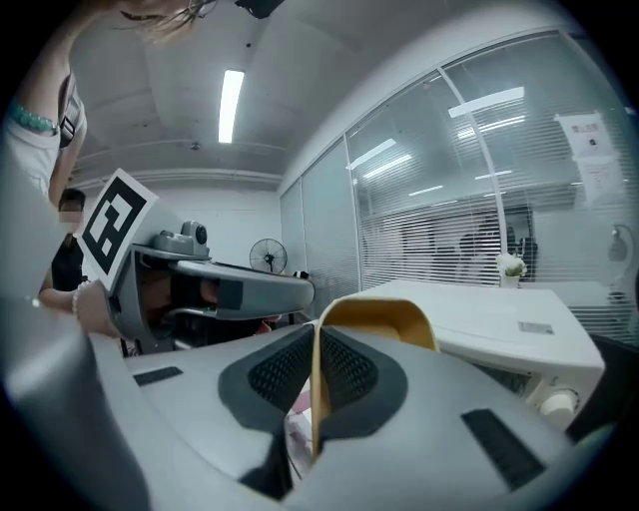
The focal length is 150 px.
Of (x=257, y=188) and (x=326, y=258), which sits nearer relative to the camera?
(x=326, y=258)

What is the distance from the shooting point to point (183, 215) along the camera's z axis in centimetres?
233.2

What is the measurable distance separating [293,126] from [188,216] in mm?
2639

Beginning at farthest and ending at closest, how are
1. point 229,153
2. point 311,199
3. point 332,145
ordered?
point 229,153
point 311,199
point 332,145

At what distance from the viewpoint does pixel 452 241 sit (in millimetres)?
709

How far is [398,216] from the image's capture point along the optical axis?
1.006 metres

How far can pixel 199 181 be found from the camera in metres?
2.469

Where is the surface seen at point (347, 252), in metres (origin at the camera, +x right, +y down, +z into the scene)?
(0.281, -0.007, 1.497)

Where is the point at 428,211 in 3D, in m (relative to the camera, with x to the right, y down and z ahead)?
(0.690, -0.264, 0.817)

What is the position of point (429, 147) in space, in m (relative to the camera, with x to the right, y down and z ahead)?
(0.708, -0.681, 0.723)

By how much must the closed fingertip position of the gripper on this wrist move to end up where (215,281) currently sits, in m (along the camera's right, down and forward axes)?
(-0.058, -0.035, -0.025)

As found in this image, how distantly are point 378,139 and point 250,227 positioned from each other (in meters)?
2.748

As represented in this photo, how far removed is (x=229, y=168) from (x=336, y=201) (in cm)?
258.6

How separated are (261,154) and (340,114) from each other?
2.190 meters

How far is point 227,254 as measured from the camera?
2.711 meters

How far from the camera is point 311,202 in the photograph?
2050mm

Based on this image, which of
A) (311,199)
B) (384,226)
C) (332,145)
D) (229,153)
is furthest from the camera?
(229,153)

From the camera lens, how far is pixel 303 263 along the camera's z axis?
94.68 inches

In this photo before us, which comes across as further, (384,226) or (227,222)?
(227,222)

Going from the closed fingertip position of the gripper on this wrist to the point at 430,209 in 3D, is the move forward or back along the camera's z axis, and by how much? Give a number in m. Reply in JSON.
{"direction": "forward", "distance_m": 0.698}

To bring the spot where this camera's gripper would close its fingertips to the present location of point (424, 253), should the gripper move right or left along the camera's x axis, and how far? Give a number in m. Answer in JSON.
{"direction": "right", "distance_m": 0.689}

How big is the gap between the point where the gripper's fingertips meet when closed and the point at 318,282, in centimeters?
199.2

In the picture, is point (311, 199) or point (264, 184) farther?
point (264, 184)

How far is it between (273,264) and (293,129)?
2.654 m

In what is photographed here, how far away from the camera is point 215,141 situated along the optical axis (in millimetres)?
2176

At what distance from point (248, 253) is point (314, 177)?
77.96 inches

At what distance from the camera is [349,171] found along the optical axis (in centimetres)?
136.4
